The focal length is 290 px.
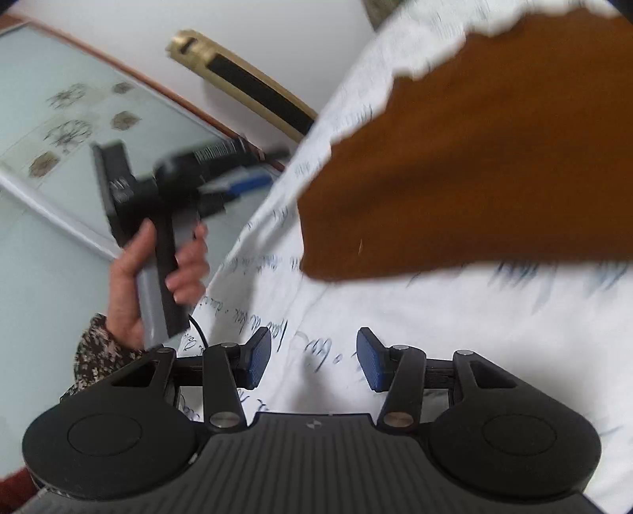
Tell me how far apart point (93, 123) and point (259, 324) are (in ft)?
3.021

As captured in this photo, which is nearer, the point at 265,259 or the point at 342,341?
the point at 342,341

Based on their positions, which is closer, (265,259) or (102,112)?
(265,259)

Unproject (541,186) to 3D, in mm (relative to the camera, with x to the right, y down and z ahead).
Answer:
(130, -45, 126)

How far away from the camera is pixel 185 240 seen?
0.855 ft

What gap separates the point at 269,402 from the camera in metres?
0.234

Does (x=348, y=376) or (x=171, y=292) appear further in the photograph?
(x=171, y=292)

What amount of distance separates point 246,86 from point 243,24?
0.341m

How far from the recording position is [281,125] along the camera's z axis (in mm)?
984

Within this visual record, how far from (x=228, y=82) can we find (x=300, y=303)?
92.7 centimetres

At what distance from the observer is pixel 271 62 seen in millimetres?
989

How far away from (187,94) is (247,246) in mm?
1064

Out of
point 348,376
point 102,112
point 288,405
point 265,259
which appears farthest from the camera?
point 102,112

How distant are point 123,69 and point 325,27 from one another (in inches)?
34.77

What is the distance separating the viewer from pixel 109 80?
80.2cm

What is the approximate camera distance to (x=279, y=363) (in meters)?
0.253

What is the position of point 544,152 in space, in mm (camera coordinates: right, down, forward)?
(139, -68, 128)

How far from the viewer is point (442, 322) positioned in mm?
149

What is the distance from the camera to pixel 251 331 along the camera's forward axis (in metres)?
0.325

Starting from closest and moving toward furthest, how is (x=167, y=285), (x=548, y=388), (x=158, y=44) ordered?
(x=548, y=388)
(x=167, y=285)
(x=158, y=44)

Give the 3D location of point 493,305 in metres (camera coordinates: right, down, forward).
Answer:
(0.091, 0.021, 0.128)

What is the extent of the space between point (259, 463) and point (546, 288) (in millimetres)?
137

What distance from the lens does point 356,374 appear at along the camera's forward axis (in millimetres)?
179
